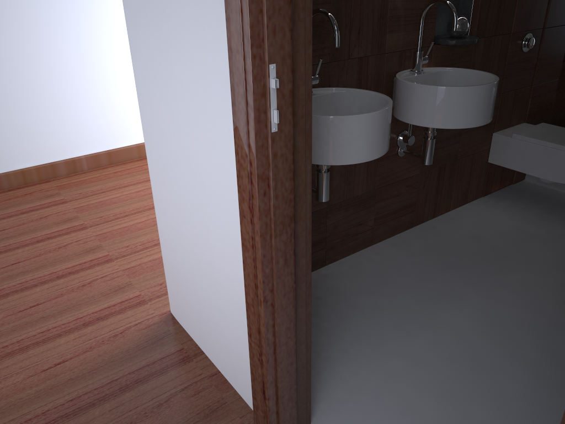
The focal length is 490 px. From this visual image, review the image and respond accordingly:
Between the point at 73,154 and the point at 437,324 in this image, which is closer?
the point at 437,324

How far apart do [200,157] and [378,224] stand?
4.41ft

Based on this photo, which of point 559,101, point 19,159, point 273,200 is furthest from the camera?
point 19,159

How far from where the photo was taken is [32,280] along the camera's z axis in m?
2.30

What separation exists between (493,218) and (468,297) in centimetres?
83

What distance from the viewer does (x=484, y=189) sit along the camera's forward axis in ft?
9.81

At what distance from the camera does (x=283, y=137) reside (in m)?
1.04

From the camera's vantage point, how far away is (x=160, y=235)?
188 centimetres

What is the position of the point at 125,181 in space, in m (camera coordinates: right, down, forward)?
(-1.08, -0.21, 3.35)

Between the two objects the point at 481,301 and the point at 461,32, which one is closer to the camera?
the point at 481,301

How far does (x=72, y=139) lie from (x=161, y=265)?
1.58 m

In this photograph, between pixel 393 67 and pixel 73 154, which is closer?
pixel 393 67

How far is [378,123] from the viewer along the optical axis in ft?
5.29

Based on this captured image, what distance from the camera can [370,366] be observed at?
1.76 metres

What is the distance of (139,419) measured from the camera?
61.9 inches

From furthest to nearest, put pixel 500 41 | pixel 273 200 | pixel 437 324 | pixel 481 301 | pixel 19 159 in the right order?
pixel 19 159, pixel 500 41, pixel 481 301, pixel 437 324, pixel 273 200

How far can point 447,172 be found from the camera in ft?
8.84

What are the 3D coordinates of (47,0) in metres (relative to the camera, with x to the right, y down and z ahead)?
(-1.47, -1.32, 3.07)

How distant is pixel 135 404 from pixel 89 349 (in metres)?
0.37

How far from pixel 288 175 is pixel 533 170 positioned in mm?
2105

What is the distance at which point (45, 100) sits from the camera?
326 cm

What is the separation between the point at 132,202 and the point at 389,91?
1.72 meters

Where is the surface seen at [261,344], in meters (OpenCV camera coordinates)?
(-0.06, 0.34, 1.27)
